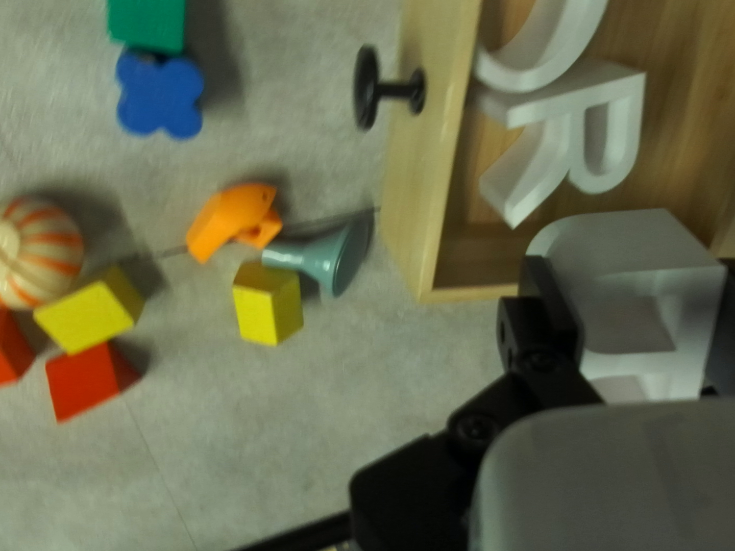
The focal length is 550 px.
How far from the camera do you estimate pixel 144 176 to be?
0.319 m

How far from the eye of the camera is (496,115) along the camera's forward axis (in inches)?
9.07

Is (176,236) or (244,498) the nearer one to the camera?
(176,236)

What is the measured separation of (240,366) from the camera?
15.93 inches

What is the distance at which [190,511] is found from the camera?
0.466 metres

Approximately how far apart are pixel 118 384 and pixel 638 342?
30.8cm

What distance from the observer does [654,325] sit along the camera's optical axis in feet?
0.481

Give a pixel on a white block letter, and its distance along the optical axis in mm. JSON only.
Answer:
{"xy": [643, 276], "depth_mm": 140}

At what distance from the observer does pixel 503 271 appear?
24.6cm

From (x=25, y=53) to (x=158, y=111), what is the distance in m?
0.073

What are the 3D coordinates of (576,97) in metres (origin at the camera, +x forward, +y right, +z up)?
(0.222, 0.087, 0.074)

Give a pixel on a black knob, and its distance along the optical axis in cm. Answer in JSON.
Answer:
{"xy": [366, 89], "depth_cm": 20.1}

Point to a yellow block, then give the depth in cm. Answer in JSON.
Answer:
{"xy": [267, 302], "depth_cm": 33.6}

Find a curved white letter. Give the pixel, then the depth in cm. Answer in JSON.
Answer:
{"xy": [540, 51], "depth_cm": 21.7}

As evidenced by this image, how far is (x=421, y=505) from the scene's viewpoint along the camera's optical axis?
9.2cm

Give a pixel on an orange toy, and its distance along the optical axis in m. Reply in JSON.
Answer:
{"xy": [233, 220], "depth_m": 0.316}

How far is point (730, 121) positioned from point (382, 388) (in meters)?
0.309

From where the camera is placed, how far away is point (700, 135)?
0.936ft

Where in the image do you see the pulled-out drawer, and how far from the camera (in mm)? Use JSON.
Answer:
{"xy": [413, 194], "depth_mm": 226}

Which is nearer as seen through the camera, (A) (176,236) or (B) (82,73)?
(B) (82,73)

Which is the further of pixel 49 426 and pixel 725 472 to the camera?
pixel 49 426

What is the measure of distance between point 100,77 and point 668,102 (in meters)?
0.294

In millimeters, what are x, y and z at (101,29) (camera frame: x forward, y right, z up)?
(278, -129, 120)
